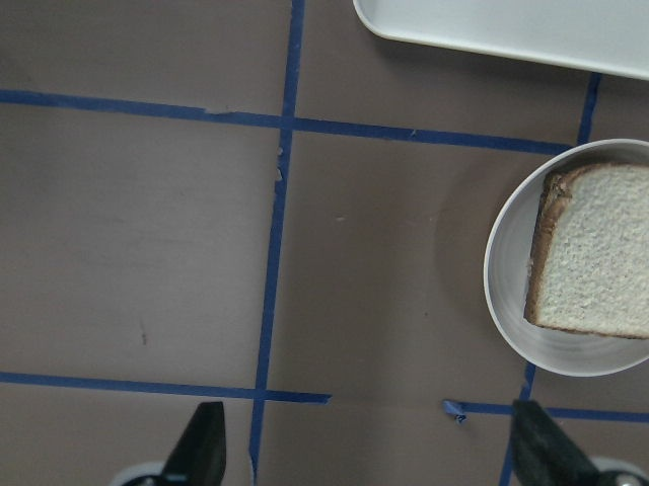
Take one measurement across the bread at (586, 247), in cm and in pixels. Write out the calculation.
Actual span: about 13.3 cm
Opposite edges: (586, 165), (586, 332)
Span in pixels = 332 - 165 = 167 px
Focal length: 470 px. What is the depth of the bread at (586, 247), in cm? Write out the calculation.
Depth = focal length * actual span / span in pixels = 470 * 13.3 / 167 = 37.4 cm
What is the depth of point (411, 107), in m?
0.369
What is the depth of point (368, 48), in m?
0.357
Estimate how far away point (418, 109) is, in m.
0.370
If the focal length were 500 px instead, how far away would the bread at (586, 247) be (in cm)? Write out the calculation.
Depth = focal length * actual span / span in pixels = 500 * 13.3 / 167 = 39.8 cm
